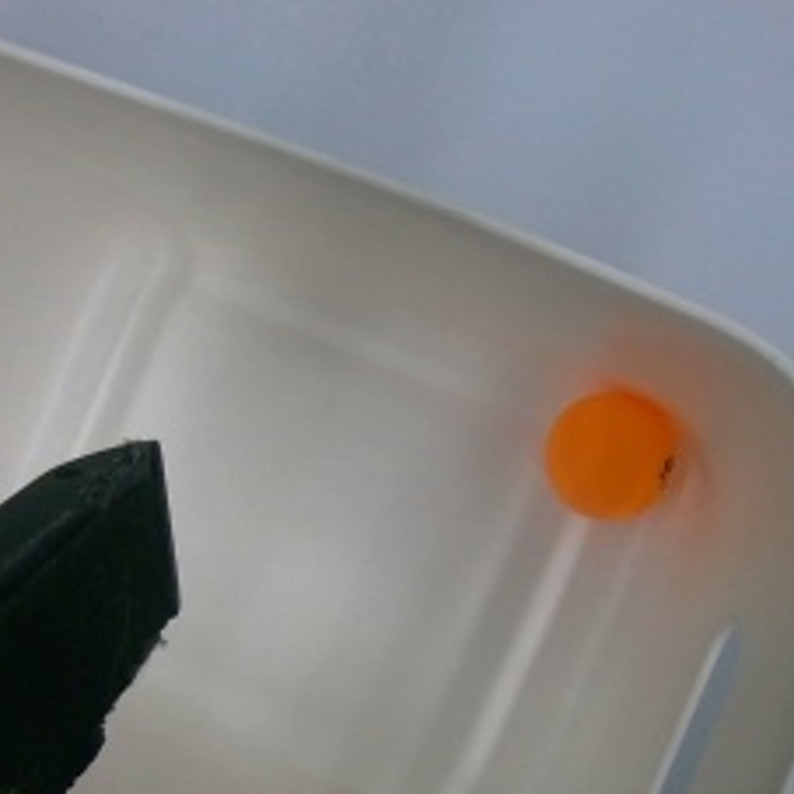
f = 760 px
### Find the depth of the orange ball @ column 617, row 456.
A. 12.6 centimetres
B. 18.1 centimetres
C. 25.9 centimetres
C

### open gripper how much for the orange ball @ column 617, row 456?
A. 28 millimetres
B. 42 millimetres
B

